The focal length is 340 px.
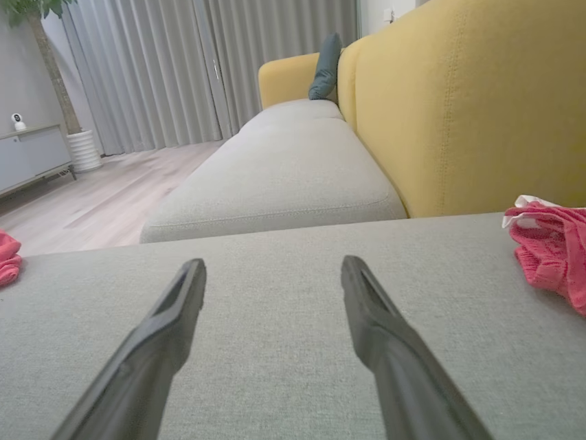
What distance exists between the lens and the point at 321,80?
7.747ft

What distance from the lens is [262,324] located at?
28.4 cm

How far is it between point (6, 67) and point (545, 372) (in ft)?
12.340

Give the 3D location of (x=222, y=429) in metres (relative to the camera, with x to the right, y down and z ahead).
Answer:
(-0.044, 0.133, 0.203)

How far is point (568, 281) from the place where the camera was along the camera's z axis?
251 mm

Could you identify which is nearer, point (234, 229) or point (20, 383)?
point (20, 383)

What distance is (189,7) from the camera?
3389 millimetres

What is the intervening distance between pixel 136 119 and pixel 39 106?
1023 millimetres

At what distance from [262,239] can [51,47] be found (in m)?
3.776

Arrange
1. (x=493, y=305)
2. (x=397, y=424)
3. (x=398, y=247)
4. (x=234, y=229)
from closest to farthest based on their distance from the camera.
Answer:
1. (x=397, y=424)
2. (x=493, y=305)
3. (x=398, y=247)
4. (x=234, y=229)

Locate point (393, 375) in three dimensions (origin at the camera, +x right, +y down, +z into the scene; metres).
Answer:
(0.022, 0.034, 0.072)

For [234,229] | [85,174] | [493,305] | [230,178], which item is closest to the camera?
[493,305]

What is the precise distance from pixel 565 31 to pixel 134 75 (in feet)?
13.205

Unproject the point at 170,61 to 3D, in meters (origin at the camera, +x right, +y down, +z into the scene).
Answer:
(-1.304, -1.679, 3.590)

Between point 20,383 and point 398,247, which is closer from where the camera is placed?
point 20,383

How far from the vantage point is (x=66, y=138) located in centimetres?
298.2

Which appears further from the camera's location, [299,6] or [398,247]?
[299,6]

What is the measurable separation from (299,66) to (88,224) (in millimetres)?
1896

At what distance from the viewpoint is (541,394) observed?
204 mm

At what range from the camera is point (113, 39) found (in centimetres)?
351.6

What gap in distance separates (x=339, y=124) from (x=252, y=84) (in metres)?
2.542

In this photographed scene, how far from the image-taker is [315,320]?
280 millimetres

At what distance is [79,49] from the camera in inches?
140.29
